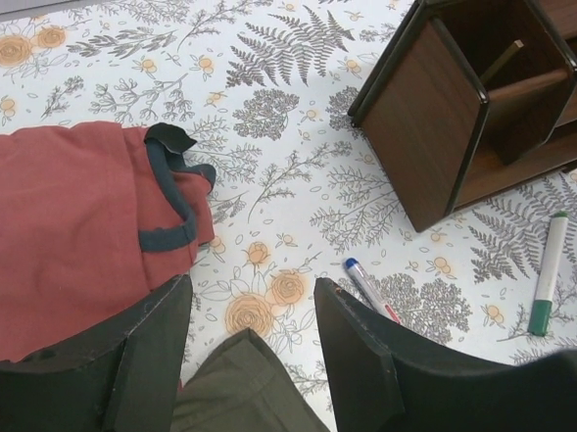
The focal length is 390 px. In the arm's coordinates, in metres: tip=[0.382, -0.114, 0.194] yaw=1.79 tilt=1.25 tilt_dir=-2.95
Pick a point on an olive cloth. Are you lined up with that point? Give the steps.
Olive cloth: at (242, 416)
Going straight down, the gripper lands at: (235, 335)
Gap right in the image ≈ 0.006 m
Gap up in the image ≈ -0.057 m
Image right, in the arm's axes = (cos(yaw), sin(yaw)) = (cos(1.79), sin(1.79)) = (-0.217, 0.976)
Image up, in the arm's axes = (-sin(yaw), cos(yaw)) = (-0.976, -0.217)
Move = gap right · image right + gap up · image up = 0.006 · (-0.217, 0.976) + (-0.057) · (-0.976, -0.217) = (0.054, 0.018) m
Goal = tip + move = (0.382, -0.114) + (0.054, 0.018) = (0.436, -0.096) m
Distance to move = √(0.054² + 0.018²) = 0.057 m
Lined up (within 0.02 m)? 0.057 ≥ 0.02, so no
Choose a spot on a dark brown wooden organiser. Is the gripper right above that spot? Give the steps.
Dark brown wooden organiser: at (456, 139)
Going straight down, the gripper lands at: (235, 335)
Gap right in the image ≈ 0.148 m
Gap up in the image ≈ 0.127 m
Image right, in the arm's axes = (cos(yaw), sin(yaw)) = (cos(1.79), sin(1.79)) = (-0.217, 0.976)
Image up, in the arm's axes = (-sin(yaw), cos(yaw)) = (-0.976, -0.217)
Move = gap right · image right + gap up · image up = 0.148 · (-0.217, 0.976) + 0.127 · (-0.976, -0.217) = (-0.156, 0.117) m
Goal = tip + move = (0.382, -0.114) + (-0.156, 0.117) = (0.226, 0.003) m
Distance to move = √((-0.156)² + 0.117²) = 0.195 m
Lined up (within 0.02 m)? 0.195 ≥ 0.02, so no
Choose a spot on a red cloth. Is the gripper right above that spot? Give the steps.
Red cloth: at (51, 203)
Going straight down, the gripper lands at: (235, 335)
Gap right in the image ≈ -0.146 m
Gap up in the image ≈ 0.092 m
Image right, in the arm's axes = (cos(yaw), sin(yaw)) = (cos(1.79), sin(1.79)) = (-0.217, 0.976)
Image up, in the arm's axes = (-sin(yaw), cos(yaw)) = (-0.976, -0.217)
Move = gap right · image right + gap up · image up = -0.146 · (-0.217, 0.976) + 0.092 · (-0.976, -0.217) = (-0.058, -0.162) m
Goal = tip + move = (0.382, -0.114) + (-0.058, -0.162) = (0.324, -0.276) m
Distance to move = √((-0.058)² + (-0.162)²) = 0.172 m
Lined up (within 0.02 m)? 0.172 ≥ 0.02, so no
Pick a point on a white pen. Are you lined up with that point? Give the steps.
White pen: at (543, 301)
Going straight down, the gripper lands at: (235, 335)
Gap right in the image ≈ 0.266 m
Gap up in the image ≈ 0.034 m
Image right, in the arm's axes = (cos(yaw), sin(yaw)) = (cos(1.79), sin(1.79)) = (-0.217, 0.976)
Image up, in the arm's axes = (-sin(yaw), cos(yaw)) = (-0.976, -0.217)
Move = gap right · image right + gap up · image up = 0.266 · (-0.217, 0.976) + 0.034 · (-0.976, -0.217) = (-0.091, 0.252) m
Goal = tip + move = (0.382, -0.114) + (-0.091, 0.252) = (0.291, 0.138) m
Distance to move = √((-0.091)² + 0.252²) = 0.268 m
Lined up (within 0.02 m)? 0.268 ≥ 0.02, so no
